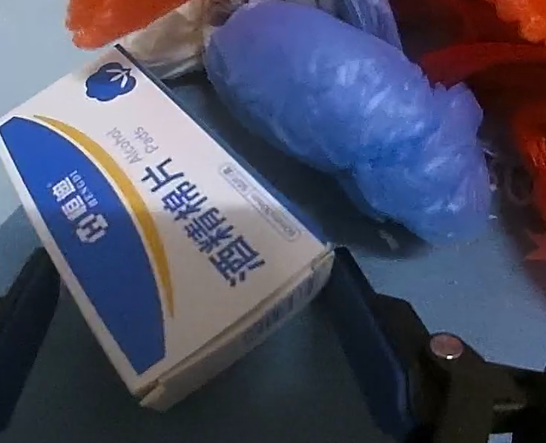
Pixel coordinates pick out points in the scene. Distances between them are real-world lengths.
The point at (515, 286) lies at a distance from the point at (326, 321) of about 6 cm.
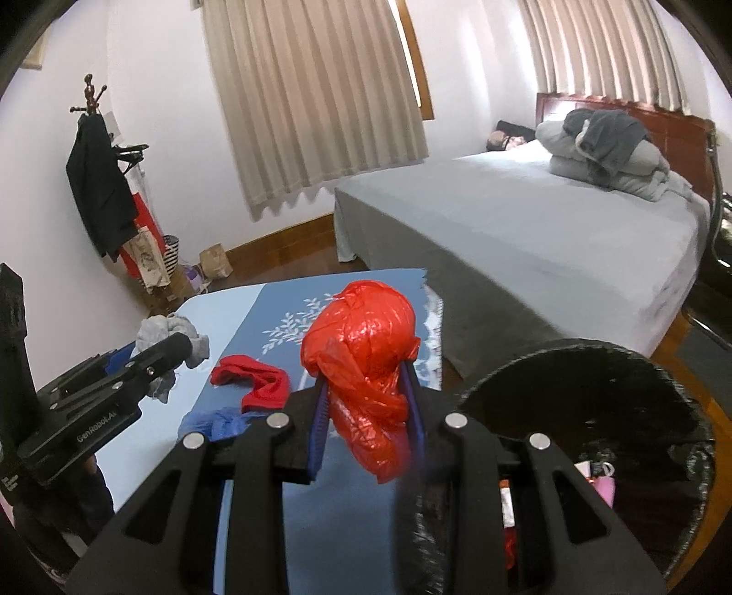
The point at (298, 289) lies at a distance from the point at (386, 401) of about 45 cm.
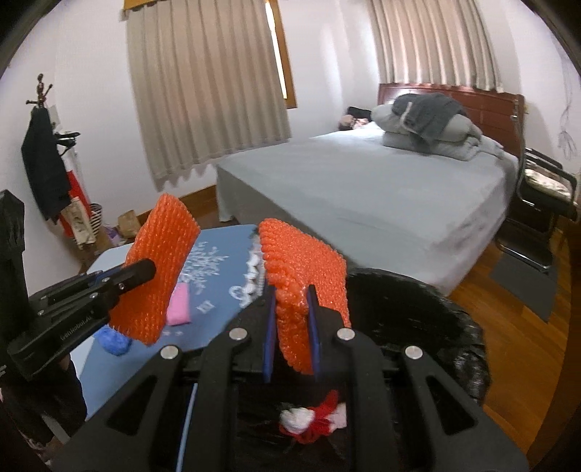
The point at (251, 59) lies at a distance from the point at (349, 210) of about 217 cm.
